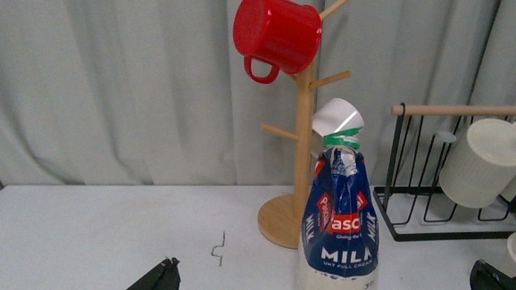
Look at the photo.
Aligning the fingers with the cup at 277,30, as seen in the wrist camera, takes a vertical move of 2.9 cm up.
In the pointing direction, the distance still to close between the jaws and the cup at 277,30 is 29.6 cm.
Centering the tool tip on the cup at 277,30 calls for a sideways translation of 1.7 cm left.
